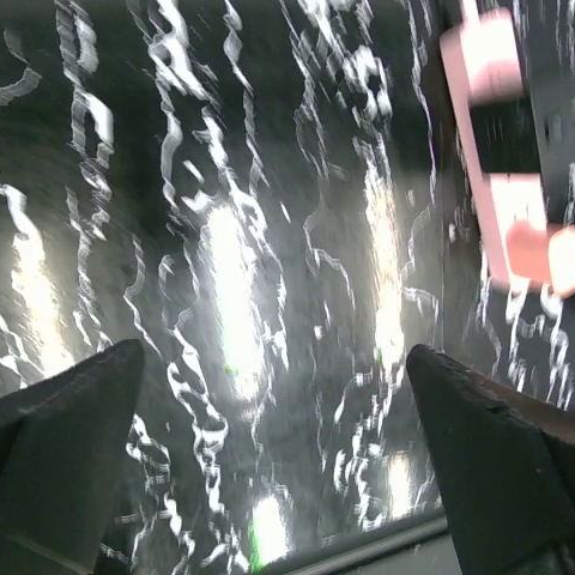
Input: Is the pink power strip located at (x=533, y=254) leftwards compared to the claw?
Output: no
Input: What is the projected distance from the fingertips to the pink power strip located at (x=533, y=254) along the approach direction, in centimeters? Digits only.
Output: 16.0
